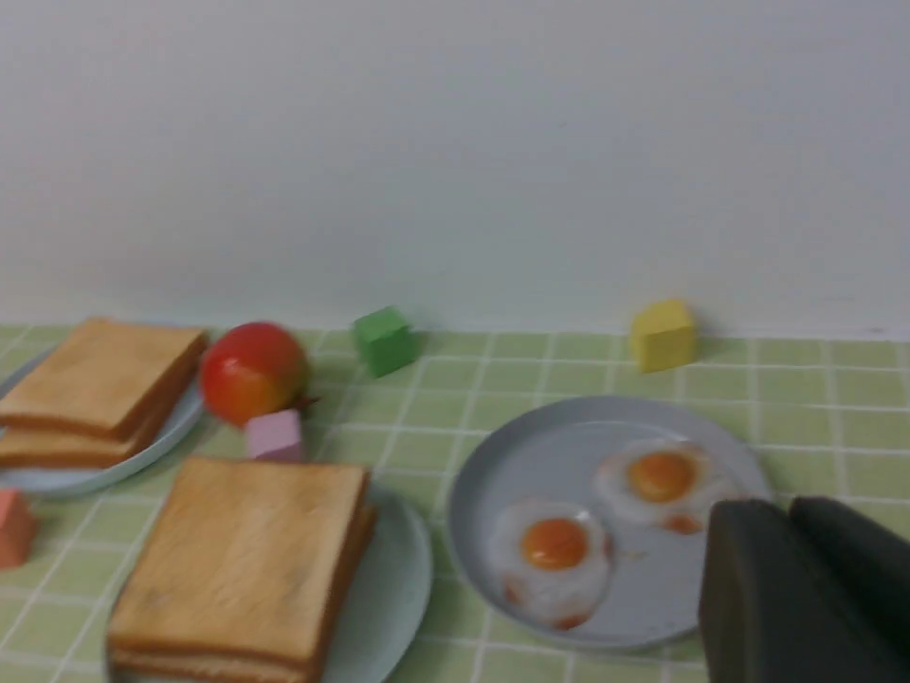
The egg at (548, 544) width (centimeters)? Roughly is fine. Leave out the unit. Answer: 7
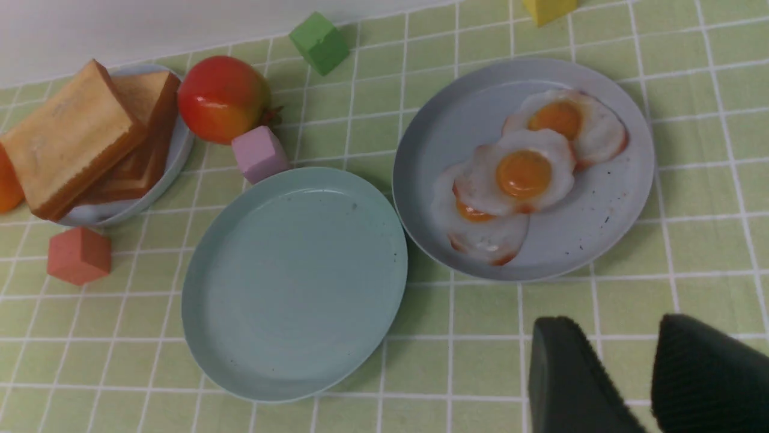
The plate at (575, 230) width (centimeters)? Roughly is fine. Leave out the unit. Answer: 19
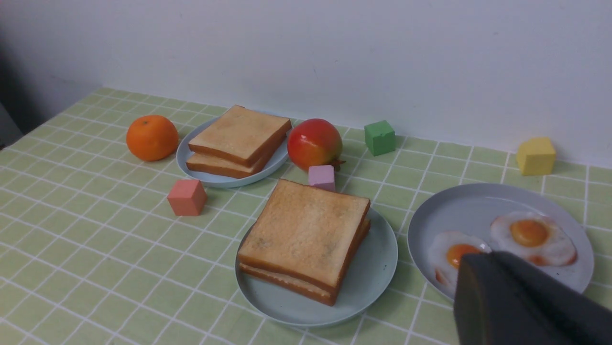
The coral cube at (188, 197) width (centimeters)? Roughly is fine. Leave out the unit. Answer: 5
